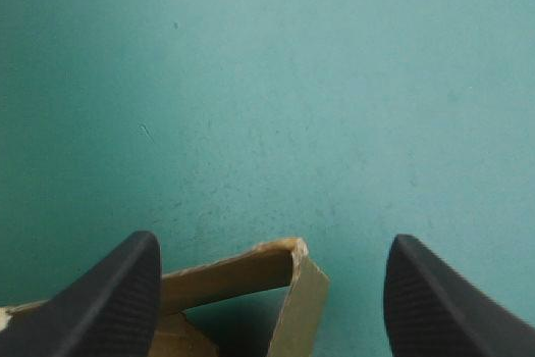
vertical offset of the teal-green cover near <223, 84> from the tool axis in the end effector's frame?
down by 2.9 cm
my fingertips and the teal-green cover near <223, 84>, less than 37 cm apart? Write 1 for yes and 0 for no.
1
